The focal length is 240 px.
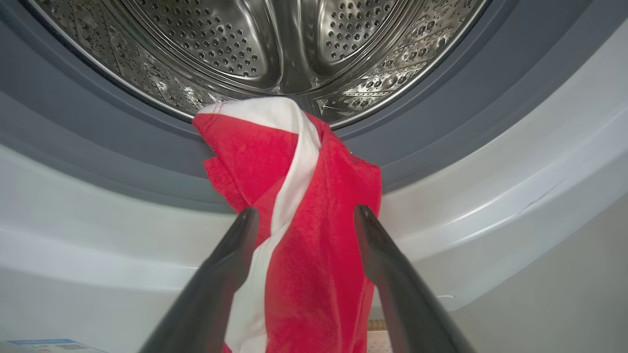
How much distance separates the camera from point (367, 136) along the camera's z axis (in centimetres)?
20.7

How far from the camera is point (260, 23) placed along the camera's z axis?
385 mm

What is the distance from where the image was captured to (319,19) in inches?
15.63

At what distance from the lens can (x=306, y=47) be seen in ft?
1.38

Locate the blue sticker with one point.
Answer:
[54, 346]

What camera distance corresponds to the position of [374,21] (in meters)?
0.41
